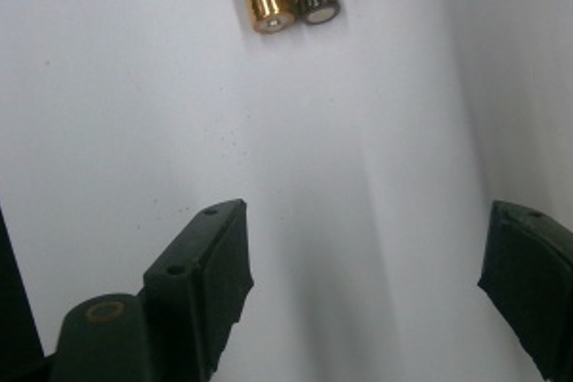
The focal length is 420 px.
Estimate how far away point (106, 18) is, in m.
0.142
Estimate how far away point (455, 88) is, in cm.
14.9
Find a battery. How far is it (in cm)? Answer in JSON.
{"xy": [275, 20], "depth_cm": 13.4}
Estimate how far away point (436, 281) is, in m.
0.153
